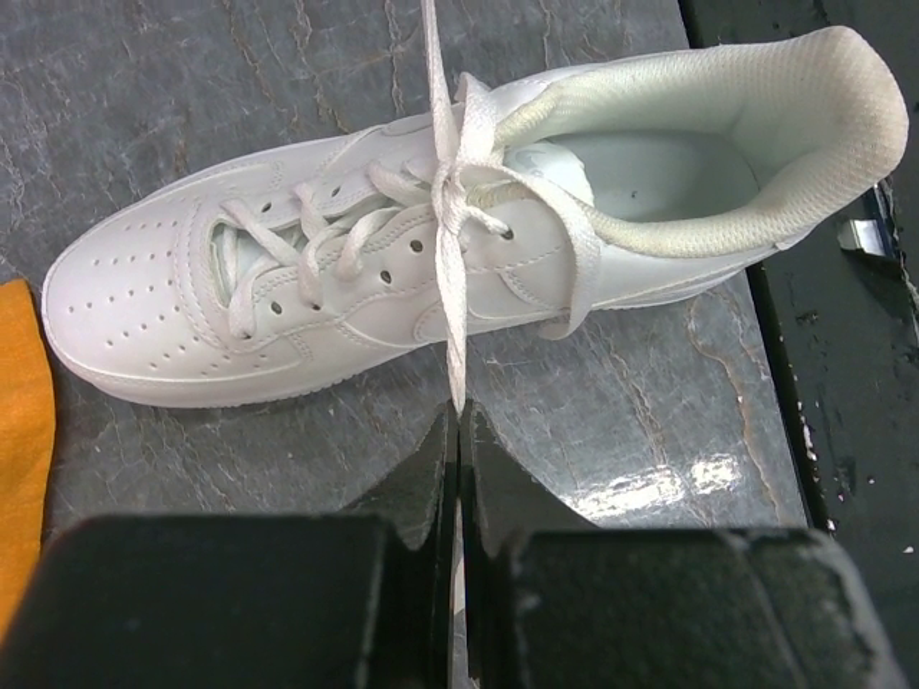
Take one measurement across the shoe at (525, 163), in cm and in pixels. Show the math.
Physical size: about 24.9 cm
Opposite edges: (83, 378), (774, 43)
Apparent size = sqrt((774 - 83)^2 + (378 - 43)^2) = 768 px
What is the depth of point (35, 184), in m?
0.249
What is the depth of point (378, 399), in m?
0.248
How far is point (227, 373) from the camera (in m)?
0.196
